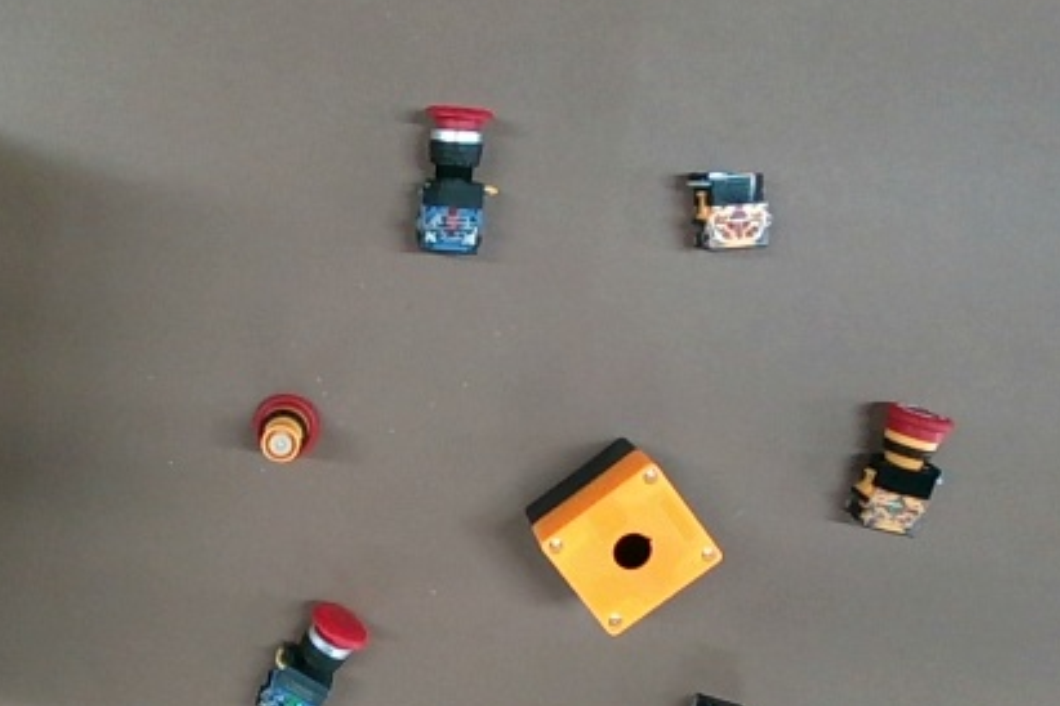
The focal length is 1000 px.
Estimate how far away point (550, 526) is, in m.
0.563
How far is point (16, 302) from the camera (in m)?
0.576
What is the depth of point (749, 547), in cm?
62.5
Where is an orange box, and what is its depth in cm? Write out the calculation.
Position in the image: (615, 526)
Edge pixels: (565, 577), (677, 494)
Apparent size = √((677 - 565)² + (577 - 494)²) = 139 px
Physical size ≈ 7.7 cm
Distance = focal length · physical size / apparent size = 1000 · 7.7 / 139 = 55.4 cm
